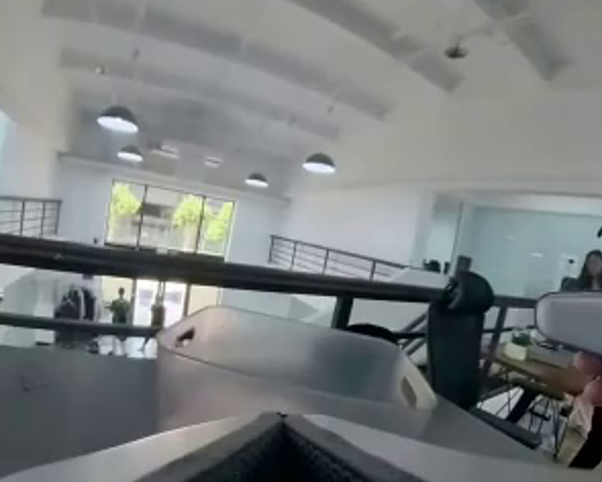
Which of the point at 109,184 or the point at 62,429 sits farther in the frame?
the point at 109,184

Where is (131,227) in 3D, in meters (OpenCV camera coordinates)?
(-3.570, -0.319, 5.982)

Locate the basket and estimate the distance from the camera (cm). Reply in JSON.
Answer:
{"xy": [292, 356], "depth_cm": 54.3}

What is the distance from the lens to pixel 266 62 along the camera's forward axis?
4.26 meters

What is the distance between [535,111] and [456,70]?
116.6 centimetres

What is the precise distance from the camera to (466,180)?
413.6cm

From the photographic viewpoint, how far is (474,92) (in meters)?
4.04

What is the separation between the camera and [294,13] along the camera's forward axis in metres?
3.25

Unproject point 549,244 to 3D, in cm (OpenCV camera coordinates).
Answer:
(412.0, -0.8, 440.8)

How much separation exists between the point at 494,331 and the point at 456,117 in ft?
11.98

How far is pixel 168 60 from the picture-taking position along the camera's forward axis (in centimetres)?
429.1

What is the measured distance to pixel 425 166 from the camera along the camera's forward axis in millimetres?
4732

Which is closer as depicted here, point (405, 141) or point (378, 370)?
point (378, 370)

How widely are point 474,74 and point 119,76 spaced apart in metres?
5.42

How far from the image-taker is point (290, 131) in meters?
6.58

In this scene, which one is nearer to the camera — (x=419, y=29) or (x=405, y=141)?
(x=419, y=29)

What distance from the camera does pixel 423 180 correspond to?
4.71 m

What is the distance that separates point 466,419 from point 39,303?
8.21m
